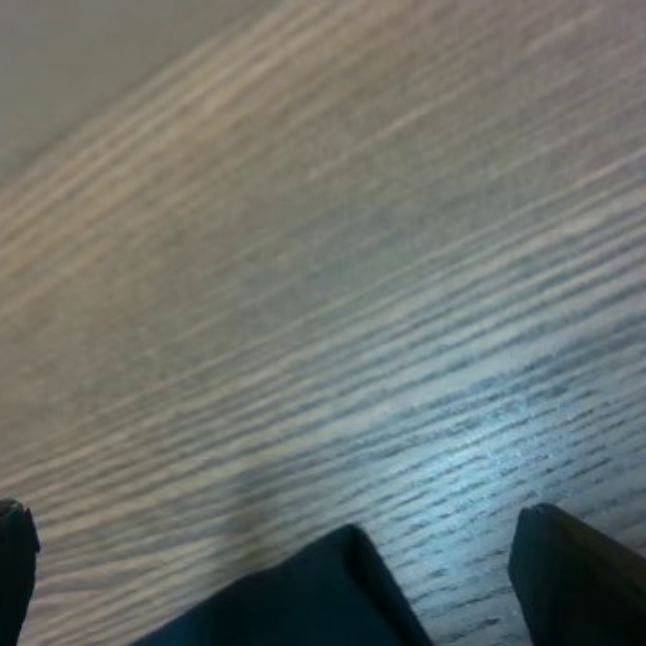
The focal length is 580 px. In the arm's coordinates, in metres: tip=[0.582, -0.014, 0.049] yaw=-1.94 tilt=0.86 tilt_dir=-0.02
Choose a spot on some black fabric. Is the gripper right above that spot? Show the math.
Black fabric: pixel (323, 600)
Where the gripper would land: (354, 538)
Gap right in the image ≈ -0.007 m
Gap up in the image ≈ -0.015 m
Image right, in the arm's axes = (cos(yaw), sin(yaw)) = (cos(-1.94), sin(-1.94)) = (-0.361, -0.933)
Image up, in the arm's axes = (-sin(yaw), cos(yaw)) = (0.933, -0.361)
Move = gap right × image right + gap up × image up = -0.007 × (-0.361, -0.933) + (-0.015) × (0.933, -0.361) = (-0.011, 0.012) m
New position = tip + move = (0.582, -0.014) + (-0.011, 0.012) = (0.571, -0.002) m
Length of the move = √((-0.011)² + 0.012²) = 0.016 m
Lined up (within 0.02 m)? 0.016 < 0.02, so yes
